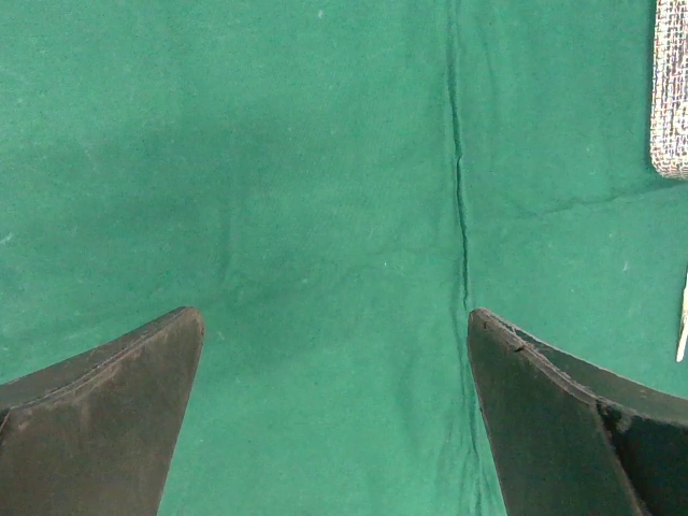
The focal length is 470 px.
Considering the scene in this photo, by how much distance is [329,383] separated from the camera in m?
0.314

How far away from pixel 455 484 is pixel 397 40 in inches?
13.43

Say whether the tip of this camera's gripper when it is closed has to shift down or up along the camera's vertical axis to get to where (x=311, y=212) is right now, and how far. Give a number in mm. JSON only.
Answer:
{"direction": "up", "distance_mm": 47}

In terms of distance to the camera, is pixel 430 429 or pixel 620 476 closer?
pixel 620 476

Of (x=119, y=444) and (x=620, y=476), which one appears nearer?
(x=620, y=476)

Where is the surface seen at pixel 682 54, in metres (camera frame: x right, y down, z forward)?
(0.264, -0.159, 0.358)

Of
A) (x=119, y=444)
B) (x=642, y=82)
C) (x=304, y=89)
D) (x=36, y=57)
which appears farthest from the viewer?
(x=642, y=82)

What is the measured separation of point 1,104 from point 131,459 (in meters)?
0.195

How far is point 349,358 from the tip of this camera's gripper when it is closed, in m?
0.175

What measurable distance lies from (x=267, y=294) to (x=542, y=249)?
227mm

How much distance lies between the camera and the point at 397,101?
29.6cm

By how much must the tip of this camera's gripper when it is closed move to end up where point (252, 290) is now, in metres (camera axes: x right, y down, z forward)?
(-0.052, 0.001, 0.130)

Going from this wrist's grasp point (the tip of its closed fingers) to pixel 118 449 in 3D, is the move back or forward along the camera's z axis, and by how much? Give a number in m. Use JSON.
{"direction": "back", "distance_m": 0.053}

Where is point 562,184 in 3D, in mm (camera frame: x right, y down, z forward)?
(175, -59, 368)

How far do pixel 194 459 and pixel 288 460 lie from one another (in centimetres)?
6.3

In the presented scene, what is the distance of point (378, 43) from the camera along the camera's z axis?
284 mm

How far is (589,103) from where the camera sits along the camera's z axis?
365 millimetres

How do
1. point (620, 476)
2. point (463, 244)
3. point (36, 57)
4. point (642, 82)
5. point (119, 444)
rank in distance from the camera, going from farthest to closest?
point (642, 82), point (463, 244), point (36, 57), point (119, 444), point (620, 476)

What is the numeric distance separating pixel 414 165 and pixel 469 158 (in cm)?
4.5

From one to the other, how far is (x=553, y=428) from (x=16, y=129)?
0.824 ft

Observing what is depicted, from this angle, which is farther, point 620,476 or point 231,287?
point 231,287

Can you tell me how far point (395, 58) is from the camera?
290 mm

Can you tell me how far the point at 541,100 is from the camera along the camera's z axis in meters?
0.344

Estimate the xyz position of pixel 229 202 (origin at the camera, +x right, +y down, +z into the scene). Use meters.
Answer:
(-0.065, -0.031, 0.265)

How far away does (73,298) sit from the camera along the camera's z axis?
241mm

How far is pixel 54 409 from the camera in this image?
0.247ft

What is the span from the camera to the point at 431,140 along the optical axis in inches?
12.25
